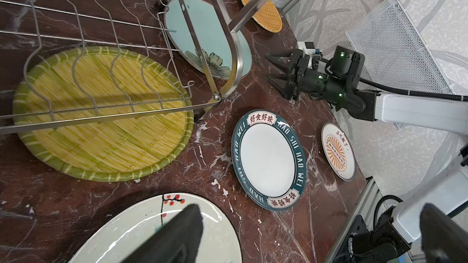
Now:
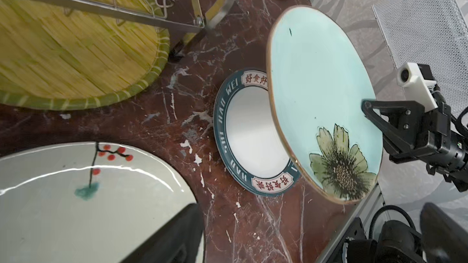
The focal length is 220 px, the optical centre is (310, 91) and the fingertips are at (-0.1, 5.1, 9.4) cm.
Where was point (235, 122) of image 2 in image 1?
[247, 156]
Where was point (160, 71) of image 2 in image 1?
[190, 132]
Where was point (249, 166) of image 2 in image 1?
[263, 189]
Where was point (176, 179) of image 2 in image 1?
[215, 210]
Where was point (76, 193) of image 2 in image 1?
[156, 231]
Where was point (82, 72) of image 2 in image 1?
[142, 147]
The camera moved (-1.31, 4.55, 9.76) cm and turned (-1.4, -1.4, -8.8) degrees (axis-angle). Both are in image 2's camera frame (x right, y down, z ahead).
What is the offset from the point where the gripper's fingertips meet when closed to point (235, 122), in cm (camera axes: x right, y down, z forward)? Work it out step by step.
Match in image 1: (247, 156)
Lens distortion: small, but non-square pixels can throw off triangulation
Depth ≈ 33.7 cm
Right of the camera ≈ -11.6 cm
Down from the camera ≈ 4.4 cm
From the fingertips = (right, down, depth) − fingertips = (-11.6, 4.4, 33.7) − (-0.1, 5.1, 9.4) = (-11.5, -0.7, 24.3) cm
If I closed now, would that point be between the fingertips? no
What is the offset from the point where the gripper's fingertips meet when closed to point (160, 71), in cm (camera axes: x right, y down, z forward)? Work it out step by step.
Match in image 1: (190, 132)
Lens distortion: small, but non-square pixels can throw off triangulation
Depth ≈ 25.2 cm
Right of the camera = (x − centre x) × depth ÷ focal length = (160 − 310) × 25.2 ÷ 220 = -17.2 cm
Down from the camera = (y − centre y) × depth ÷ focal length = (71 − 91) × 25.2 ÷ 220 = -2.3 cm
From the fingertips = (right, down, depth) − fingertips = (-17.2, -2.3, 25.2) − (-0.1, 5.1, 9.4) = (-17.1, -7.4, 15.8) cm
If I closed now, would that point be between the fingertips? no
